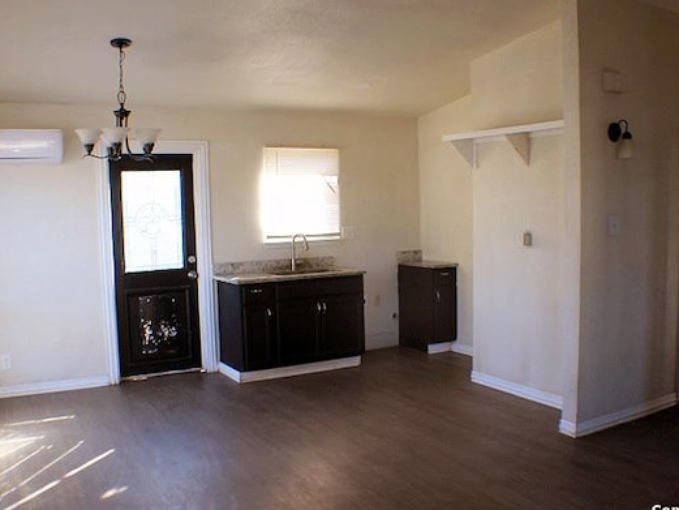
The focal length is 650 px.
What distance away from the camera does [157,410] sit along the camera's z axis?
16.0 ft

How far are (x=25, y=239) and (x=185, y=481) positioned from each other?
9.18 feet

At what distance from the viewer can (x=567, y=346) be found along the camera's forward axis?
156 inches

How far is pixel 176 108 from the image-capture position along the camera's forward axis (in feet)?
18.8

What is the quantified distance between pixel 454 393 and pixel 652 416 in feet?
4.57

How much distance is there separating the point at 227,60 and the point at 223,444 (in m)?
2.53

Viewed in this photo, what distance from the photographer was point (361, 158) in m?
6.60

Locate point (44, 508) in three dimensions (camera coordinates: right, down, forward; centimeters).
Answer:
(-147, 126, 330)

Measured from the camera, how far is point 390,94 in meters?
5.74

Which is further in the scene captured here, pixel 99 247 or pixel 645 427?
pixel 99 247

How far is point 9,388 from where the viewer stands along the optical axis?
5.34 m

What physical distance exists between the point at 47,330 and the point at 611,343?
432 cm

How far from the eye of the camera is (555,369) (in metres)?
4.57

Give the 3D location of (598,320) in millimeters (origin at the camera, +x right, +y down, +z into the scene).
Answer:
(1583, 398, 3952)

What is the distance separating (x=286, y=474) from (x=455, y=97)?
12.7ft

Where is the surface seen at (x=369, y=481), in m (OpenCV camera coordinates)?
(0.16, 1.19, 3.42)

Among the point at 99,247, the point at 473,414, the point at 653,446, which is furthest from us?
the point at 99,247

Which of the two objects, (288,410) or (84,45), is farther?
(288,410)

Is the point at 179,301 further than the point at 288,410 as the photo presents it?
Yes

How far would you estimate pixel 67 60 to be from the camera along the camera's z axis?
424 cm

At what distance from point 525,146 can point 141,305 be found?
348 centimetres

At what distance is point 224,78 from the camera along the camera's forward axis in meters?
4.92

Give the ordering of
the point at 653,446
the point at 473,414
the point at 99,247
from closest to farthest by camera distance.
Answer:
the point at 653,446 → the point at 473,414 → the point at 99,247
